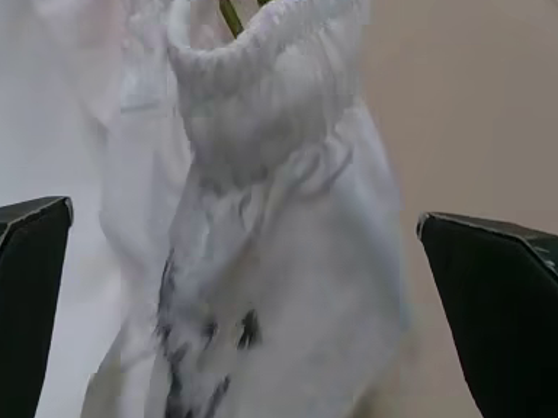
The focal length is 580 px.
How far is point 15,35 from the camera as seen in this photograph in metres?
0.227

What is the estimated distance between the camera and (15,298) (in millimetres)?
69

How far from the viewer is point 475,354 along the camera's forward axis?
0.297 feet

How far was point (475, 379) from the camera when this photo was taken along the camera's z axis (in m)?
0.091

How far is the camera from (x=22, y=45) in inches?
8.92

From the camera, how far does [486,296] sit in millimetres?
87

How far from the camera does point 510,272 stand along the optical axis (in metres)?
0.081

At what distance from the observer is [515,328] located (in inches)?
3.16

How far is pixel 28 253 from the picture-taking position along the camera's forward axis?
74mm

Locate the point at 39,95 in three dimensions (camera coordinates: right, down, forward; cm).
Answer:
(-9.7, -4.6, 22.1)
